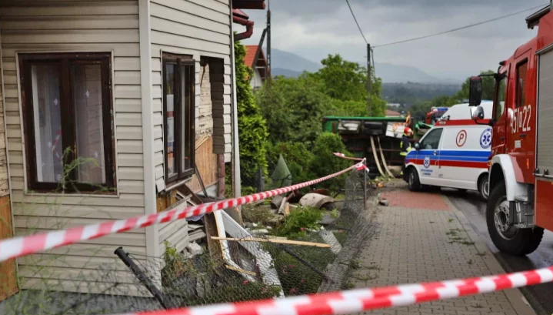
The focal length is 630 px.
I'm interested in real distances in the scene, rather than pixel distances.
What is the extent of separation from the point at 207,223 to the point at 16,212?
7.77ft

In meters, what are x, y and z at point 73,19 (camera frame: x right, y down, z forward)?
(-2.10, -1.42, 6.72)

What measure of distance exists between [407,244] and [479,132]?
645 centimetres

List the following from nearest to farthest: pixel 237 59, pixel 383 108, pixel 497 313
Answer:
pixel 497 313, pixel 237 59, pixel 383 108

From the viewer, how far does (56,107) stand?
687cm

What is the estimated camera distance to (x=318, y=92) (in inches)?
961

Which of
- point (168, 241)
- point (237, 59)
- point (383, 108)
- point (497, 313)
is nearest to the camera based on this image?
point (497, 313)

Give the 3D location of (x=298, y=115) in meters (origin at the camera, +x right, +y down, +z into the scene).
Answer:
(0.80, -1.50, 22.55)

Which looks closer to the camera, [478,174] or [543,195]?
[543,195]

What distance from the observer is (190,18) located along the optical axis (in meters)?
8.08

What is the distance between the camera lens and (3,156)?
21.9 ft

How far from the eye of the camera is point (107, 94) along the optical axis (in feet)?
22.0

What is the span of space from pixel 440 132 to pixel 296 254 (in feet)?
35.1

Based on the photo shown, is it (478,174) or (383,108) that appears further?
(383,108)

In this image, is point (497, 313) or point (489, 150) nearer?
point (497, 313)

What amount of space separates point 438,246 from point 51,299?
6736 mm

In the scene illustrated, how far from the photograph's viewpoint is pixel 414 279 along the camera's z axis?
7.40 m

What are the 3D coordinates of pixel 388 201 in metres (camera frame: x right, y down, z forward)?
(2.68, 1.05, 15.08)

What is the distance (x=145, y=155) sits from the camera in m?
6.70

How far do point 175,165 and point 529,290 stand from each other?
4439 millimetres

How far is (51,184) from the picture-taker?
22.3 ft

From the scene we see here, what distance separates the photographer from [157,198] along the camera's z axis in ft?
22.8

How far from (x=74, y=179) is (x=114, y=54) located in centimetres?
140
